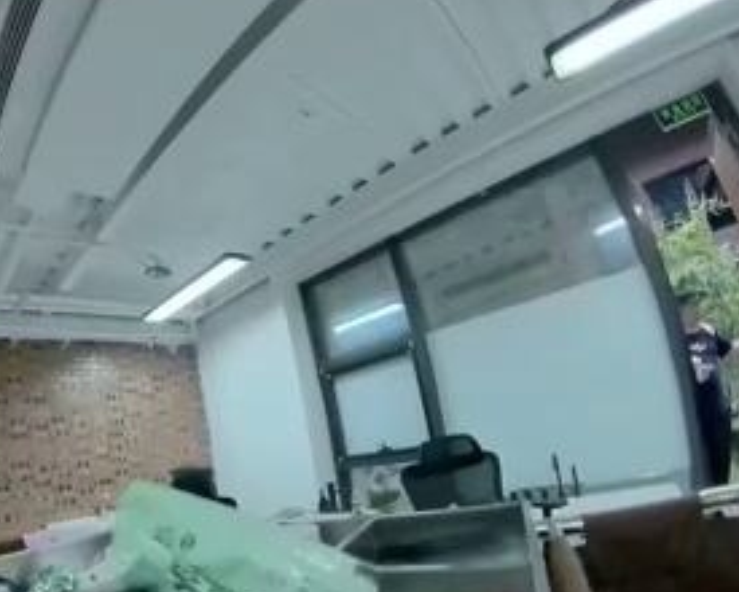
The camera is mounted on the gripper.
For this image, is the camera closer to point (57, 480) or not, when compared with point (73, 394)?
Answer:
yes
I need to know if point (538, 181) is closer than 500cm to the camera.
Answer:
yes
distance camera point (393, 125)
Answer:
about 278cm
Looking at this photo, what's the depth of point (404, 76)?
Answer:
about 241cm
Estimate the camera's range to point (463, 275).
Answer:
about 327cm
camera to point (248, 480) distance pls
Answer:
about 348cm
